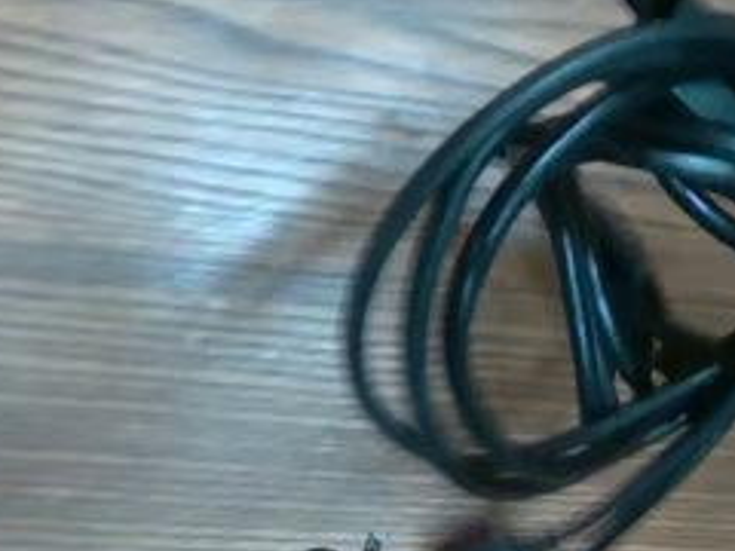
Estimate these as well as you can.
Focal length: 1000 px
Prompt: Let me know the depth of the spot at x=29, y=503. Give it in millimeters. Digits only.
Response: 252

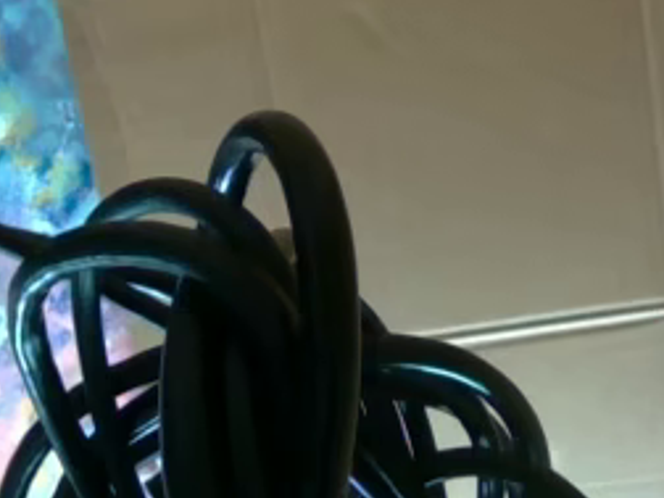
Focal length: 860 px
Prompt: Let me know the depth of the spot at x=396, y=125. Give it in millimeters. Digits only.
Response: 918

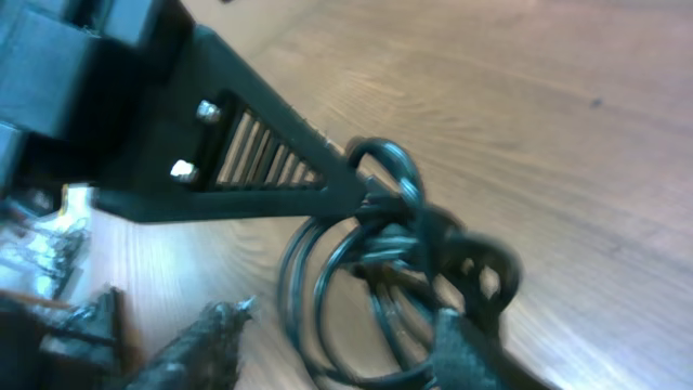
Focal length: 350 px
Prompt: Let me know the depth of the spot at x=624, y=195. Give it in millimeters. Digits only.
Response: 295

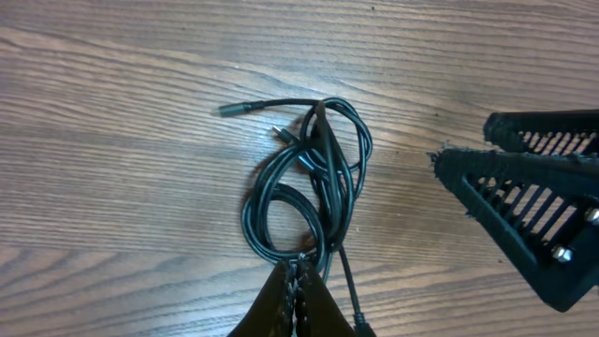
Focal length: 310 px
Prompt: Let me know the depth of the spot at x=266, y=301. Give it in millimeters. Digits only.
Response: 67

